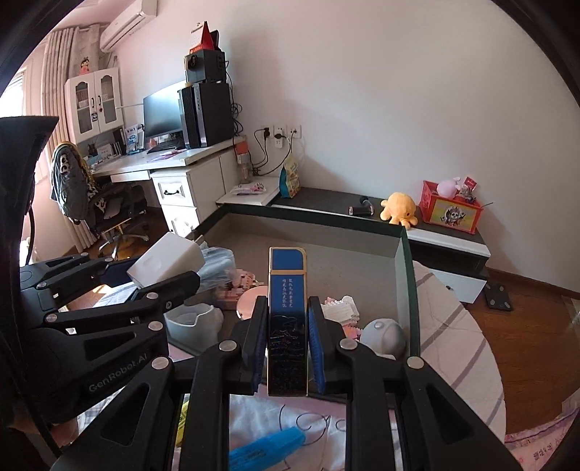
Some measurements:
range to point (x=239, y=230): 36.6 centimetres
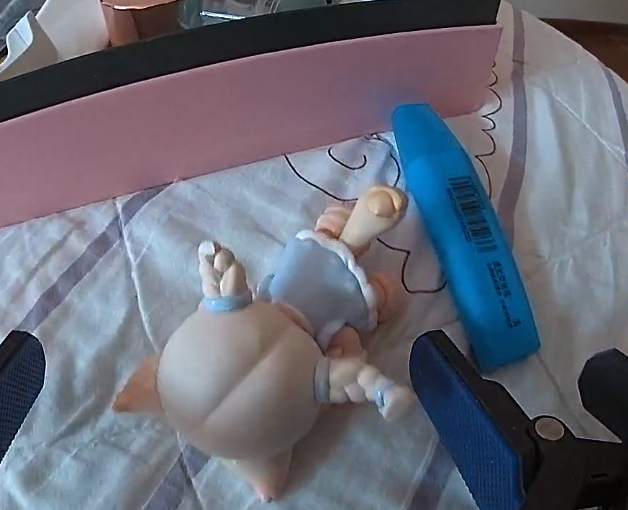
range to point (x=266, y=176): 16.1 centimetres
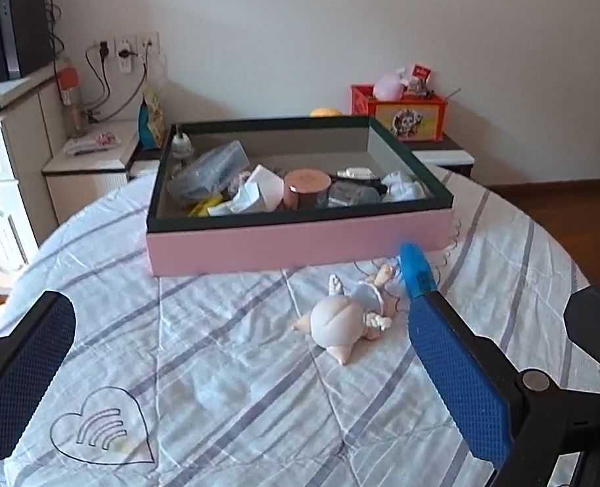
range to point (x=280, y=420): 23.7 centimetres
